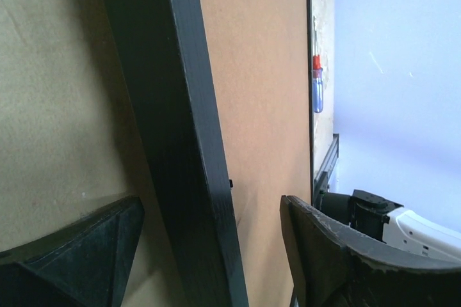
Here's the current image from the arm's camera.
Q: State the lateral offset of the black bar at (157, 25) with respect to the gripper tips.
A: 0.7 in left, approximately.
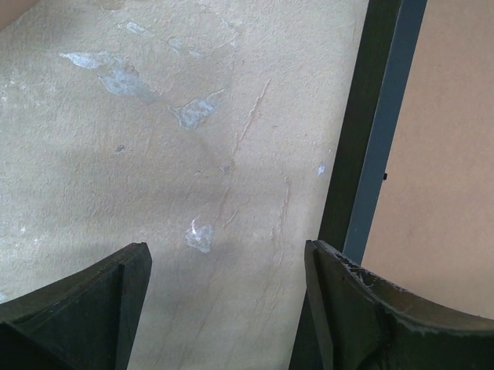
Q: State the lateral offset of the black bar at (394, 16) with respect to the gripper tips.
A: 3.4 in right, approximately.
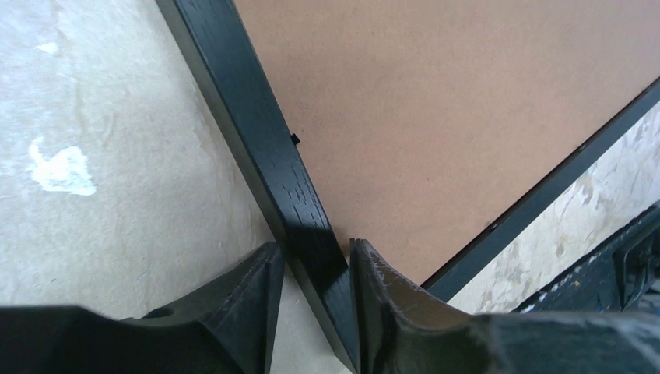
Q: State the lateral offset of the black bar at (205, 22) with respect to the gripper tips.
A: 1.5 in left, approximately.
